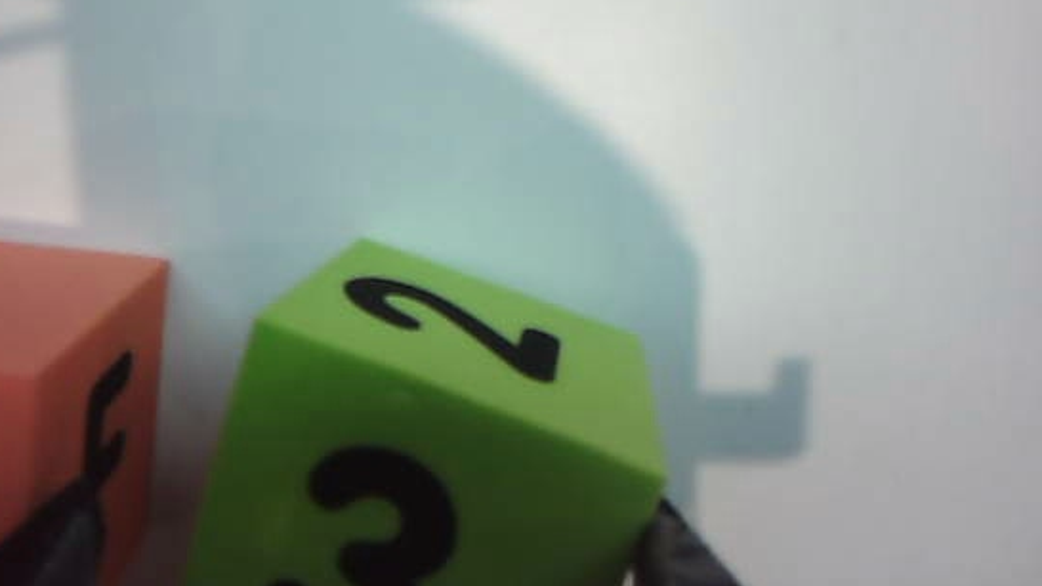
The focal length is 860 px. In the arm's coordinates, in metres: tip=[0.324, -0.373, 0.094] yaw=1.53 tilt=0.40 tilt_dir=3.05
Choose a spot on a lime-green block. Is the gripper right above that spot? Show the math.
Lime-green block: at (422, 474)
Going straight down, the gripper lands at: (364, 506)
Error right in the picture ≈ 0.006 m
Error up in the picture ≈ 0.004 m
Picture right, in the arm's axes = (cos(yaw), sin(yaw)) = (cos(1.53), sin(1.53)) = (0.041, 0.999)
Picture up, in the arm's axes = (-sin(yaw), cos(yaw)) = (-0.999, 0.041)
Move = error right · picture right + error up · picture up = 0.006 · (0.041, 0.999) + 0.004 · (-0.999, 0.041) = (-0.004, 0.006) m
Target = tip + move = (0.324, -0.373) + (-0.004, 0.006) = (0.320, -0.367) m
Length of the move = √((-0.004)² + 0.006²) = 0.007 m
Lined up (within 0.02 m)? 0.007 < 0.02, so yes
